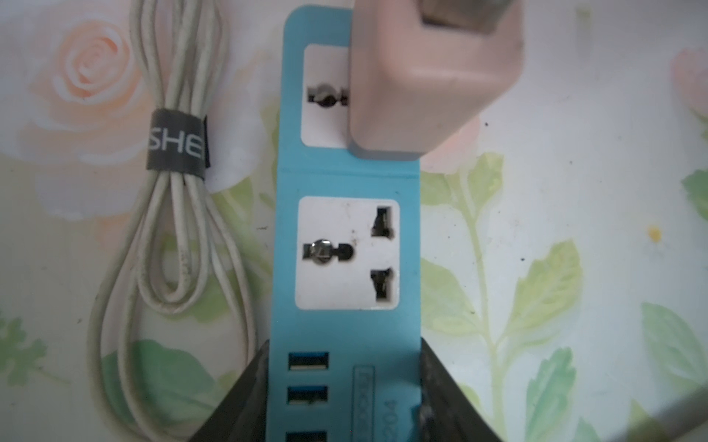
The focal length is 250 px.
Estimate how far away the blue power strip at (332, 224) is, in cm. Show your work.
Physical size ≈ 4.7 cm
Opposite edges: (276, 223), (419, 228)
Size in pixels = sqrt((419 - 276)^2 + (228 - 223)^2) = 143 px
Distance from the camera = focal length * physical size / size in pixels = 250 * 4.7 / 143 = 8.2 cm
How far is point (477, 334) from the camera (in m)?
0.116
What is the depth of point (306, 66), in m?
0.083
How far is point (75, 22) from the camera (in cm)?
10.8
